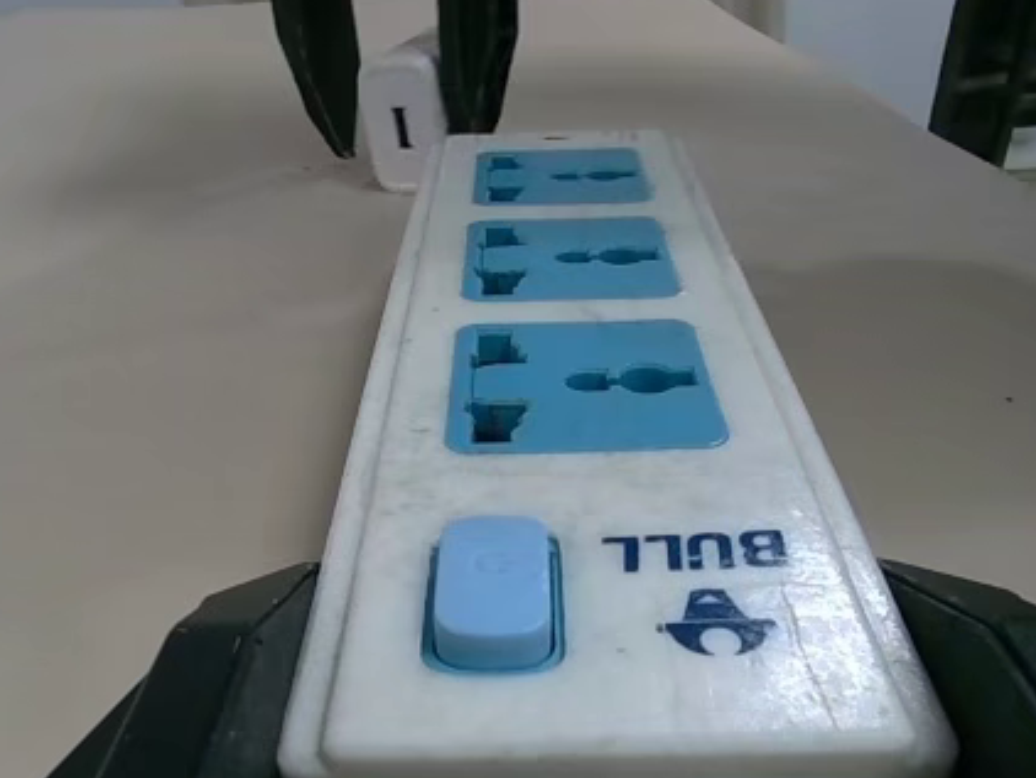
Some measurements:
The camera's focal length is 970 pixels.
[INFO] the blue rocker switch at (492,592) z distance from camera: 9 centimetres
